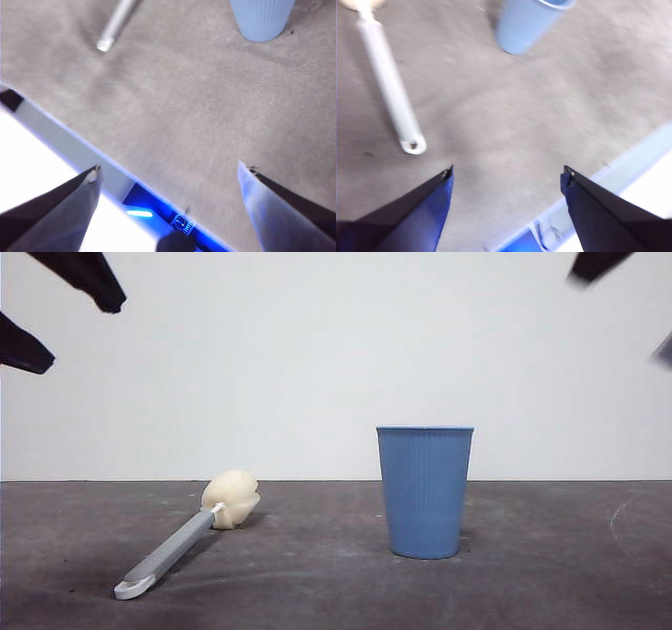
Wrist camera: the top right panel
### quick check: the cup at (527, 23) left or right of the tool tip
Should be right.

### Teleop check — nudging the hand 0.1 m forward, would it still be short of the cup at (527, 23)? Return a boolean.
True

